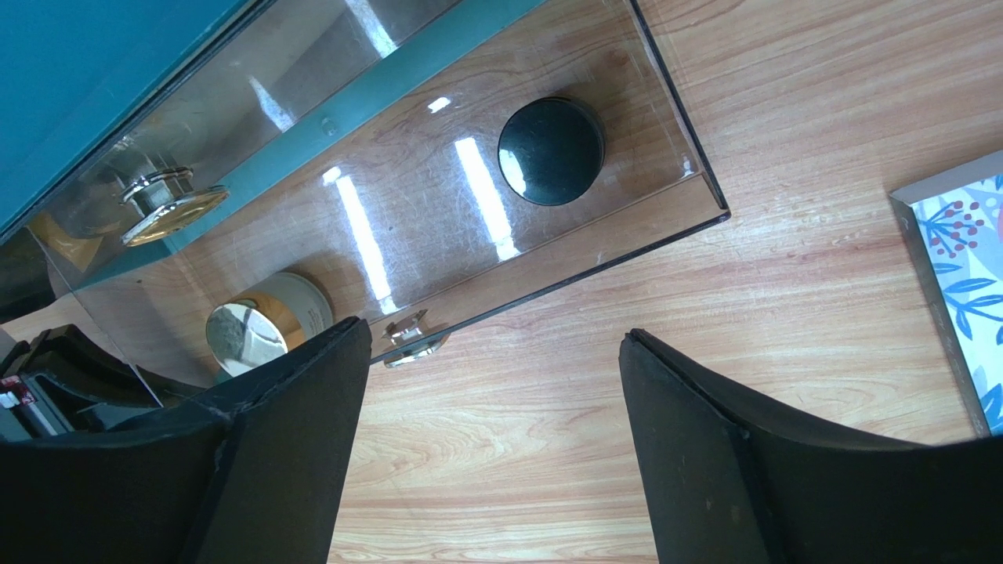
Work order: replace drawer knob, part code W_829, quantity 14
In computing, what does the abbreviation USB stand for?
Universal Serial Bus

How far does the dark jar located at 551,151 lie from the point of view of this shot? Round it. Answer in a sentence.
Relative to the camera, the dark jar located at 551,151 sits at a depth of 8 inches.

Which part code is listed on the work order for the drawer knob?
W_829

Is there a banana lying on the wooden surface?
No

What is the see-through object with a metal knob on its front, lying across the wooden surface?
A clear plastic drawer

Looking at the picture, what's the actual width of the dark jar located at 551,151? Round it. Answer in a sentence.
In reality, the dark jar located at 551,151 is 2 inches wide.

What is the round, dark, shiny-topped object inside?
A clear drawer

